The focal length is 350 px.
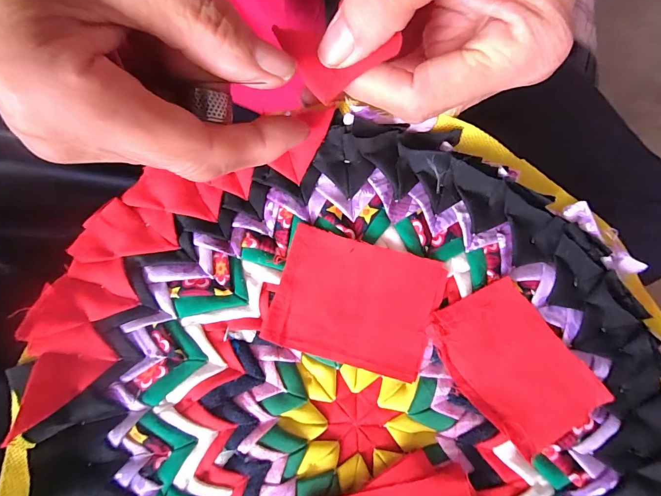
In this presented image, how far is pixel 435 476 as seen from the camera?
14.2 centimetres

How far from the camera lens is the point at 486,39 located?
12.7 cm

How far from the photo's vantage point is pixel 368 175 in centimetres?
16.4

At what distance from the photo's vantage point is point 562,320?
0.157 metres

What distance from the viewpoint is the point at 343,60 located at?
0.140 meters

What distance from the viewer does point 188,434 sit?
152 mm

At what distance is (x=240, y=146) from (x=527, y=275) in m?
0.137

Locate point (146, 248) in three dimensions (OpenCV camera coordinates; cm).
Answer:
(-8.6, 0.0, 16.3)

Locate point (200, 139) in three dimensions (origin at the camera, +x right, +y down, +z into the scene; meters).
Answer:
(-0.044, -0.037, 0.118)

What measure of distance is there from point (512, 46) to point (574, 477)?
17.2 cm

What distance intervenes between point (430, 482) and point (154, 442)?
4.60 inches

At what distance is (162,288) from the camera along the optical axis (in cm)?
16.3

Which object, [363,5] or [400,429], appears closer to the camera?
[363,5]

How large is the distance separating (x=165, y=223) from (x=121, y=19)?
0.277 ft

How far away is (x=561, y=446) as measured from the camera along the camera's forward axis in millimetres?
146

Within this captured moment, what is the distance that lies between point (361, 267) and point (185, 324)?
86 millimetres

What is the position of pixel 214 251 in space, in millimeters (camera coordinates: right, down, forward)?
(-55, 2, 165)

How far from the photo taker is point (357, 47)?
135mm

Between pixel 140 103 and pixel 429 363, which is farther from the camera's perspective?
pixel 429 363

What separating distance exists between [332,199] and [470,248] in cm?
6.9

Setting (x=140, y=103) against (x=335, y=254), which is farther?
(x=335, y=254)
